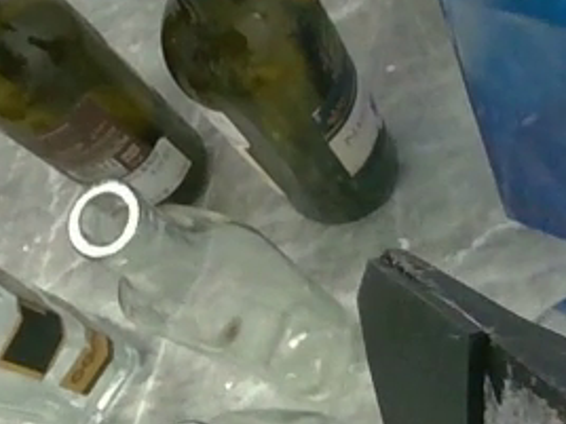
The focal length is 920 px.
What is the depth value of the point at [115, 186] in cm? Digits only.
31.5

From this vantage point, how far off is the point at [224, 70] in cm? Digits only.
39.0

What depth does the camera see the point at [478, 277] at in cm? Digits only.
53.3

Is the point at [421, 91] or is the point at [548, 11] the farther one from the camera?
point at [421, 91]

